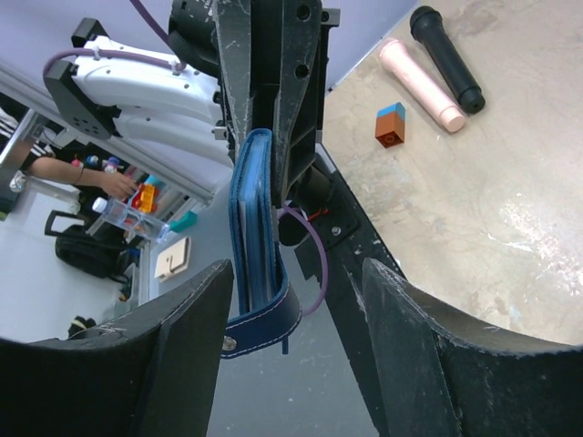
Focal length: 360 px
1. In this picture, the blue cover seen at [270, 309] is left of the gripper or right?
Left
